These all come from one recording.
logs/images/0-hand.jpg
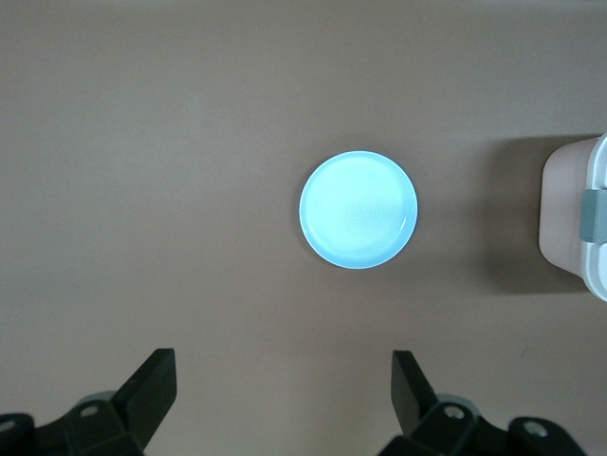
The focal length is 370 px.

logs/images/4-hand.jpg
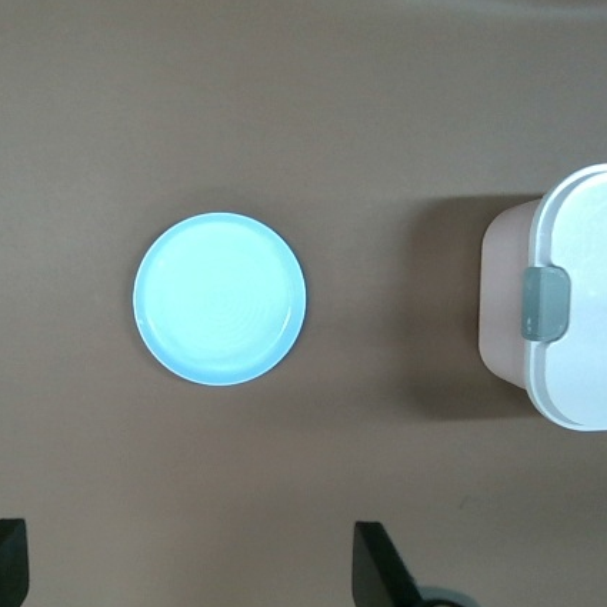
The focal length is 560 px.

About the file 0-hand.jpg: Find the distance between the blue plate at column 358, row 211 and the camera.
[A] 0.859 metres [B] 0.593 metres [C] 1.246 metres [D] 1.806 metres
B
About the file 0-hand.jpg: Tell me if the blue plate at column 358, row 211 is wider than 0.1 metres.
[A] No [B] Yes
B
